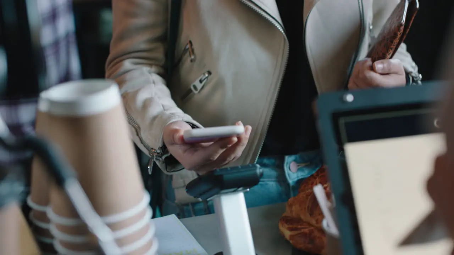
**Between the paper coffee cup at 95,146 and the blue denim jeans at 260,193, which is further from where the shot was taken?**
That would be the blue denim jeans.

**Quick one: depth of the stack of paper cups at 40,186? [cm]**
54.0 centimetres or so.

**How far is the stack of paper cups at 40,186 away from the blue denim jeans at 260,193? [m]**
It's about 0.571 metres.

